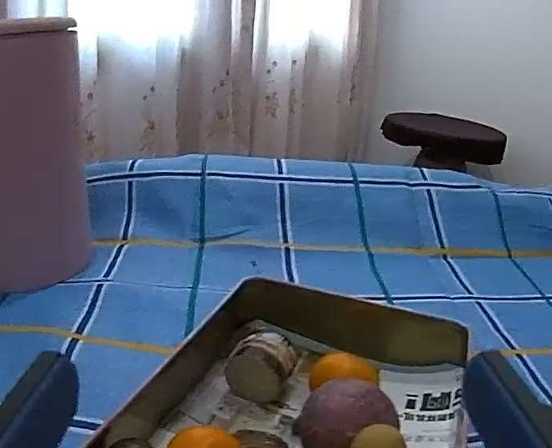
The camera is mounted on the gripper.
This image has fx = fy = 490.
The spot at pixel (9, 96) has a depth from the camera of 12in.
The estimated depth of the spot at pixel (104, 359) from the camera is 11in.
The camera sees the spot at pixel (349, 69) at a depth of 90in.
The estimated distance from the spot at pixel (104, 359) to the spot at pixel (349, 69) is 87in.
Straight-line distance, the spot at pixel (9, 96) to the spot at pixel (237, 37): 51in.
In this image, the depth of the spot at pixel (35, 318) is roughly 13in.
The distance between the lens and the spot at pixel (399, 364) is 12in.
